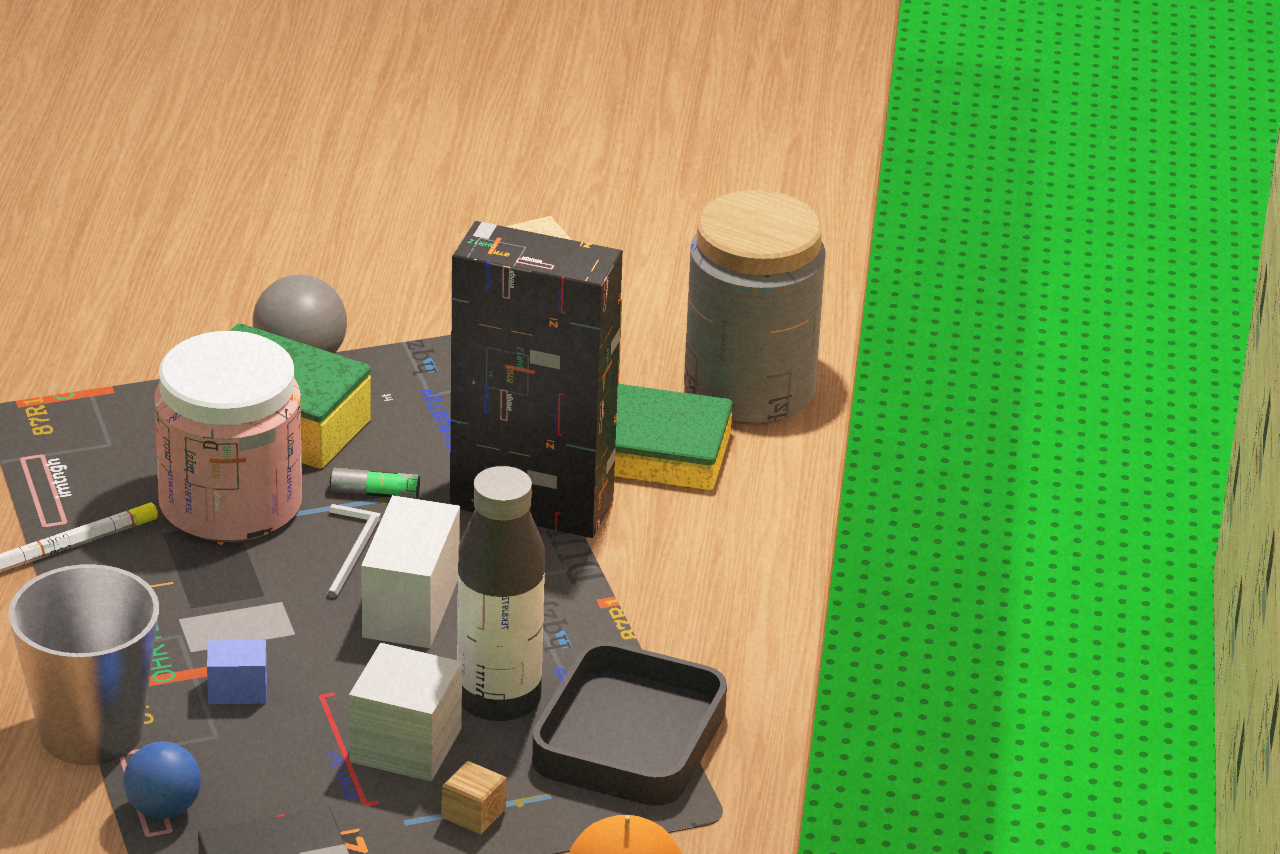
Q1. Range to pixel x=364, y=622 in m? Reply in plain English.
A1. I'd estimate 2.21 meters.

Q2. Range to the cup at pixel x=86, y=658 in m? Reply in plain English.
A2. It's roughly 2.07 meters from the lens.

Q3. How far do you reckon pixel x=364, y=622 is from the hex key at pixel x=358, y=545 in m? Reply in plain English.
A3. They're about 0.08 meters apart.

